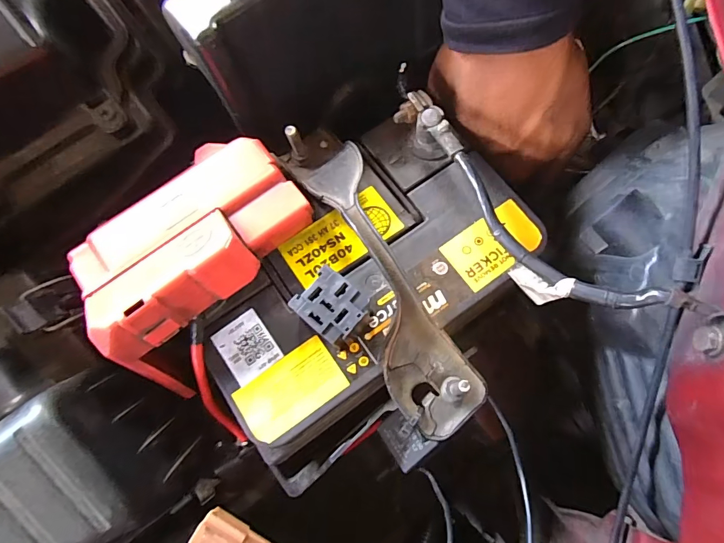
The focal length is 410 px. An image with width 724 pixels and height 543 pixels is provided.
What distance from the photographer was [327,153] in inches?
9.54

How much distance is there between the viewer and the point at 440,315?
0.209 meters

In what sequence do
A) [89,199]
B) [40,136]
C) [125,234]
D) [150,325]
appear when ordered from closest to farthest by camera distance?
[150,325] → [125,234] → [40,136] → [89,199]

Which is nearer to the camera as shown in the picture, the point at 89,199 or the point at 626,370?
the point at 626,370

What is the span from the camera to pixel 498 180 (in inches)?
9.02

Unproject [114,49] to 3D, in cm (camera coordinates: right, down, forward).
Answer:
(-13.1, -11.8, 22.7)

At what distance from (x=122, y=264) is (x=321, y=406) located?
0.381 ft

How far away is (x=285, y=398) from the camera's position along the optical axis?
20.5 centimetres

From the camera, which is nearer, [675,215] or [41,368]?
[675,215]

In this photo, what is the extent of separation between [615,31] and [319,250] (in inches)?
12.97

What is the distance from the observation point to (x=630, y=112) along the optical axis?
0.360 metres

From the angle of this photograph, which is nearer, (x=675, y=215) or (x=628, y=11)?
(x=675, y=215)

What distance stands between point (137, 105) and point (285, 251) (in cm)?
12.0

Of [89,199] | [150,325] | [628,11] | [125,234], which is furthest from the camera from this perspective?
[628,11]

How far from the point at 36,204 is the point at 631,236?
0.319m

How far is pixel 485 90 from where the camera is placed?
0.220 metres

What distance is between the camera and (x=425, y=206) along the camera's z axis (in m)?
0.229

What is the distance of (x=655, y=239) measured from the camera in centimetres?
20.2

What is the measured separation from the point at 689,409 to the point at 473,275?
0.107 m

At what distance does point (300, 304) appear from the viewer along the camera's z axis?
19.1 centimetres

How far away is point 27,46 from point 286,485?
0.792ft

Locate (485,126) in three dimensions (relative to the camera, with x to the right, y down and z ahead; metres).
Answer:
(0.073, -0.085, 0.240)

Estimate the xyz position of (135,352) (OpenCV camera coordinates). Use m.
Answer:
(-0.101, 0.037, 0.192)
